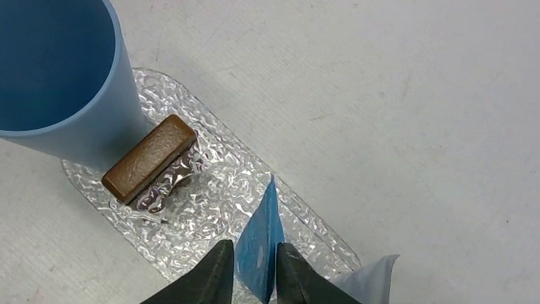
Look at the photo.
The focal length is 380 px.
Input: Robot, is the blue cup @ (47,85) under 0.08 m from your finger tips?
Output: nope
